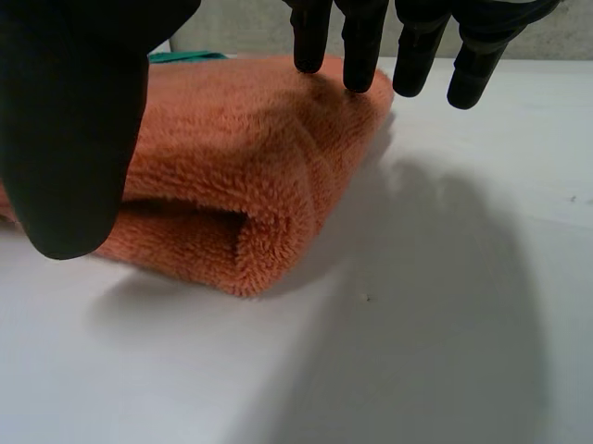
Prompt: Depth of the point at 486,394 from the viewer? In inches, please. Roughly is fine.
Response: 4 in

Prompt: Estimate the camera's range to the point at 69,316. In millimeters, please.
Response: 119 mm

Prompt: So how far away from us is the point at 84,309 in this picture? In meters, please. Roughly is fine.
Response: 0.12 m

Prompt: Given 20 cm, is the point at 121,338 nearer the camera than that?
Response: yes

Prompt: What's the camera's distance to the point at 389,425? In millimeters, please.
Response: 85 mm

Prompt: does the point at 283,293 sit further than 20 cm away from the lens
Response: no

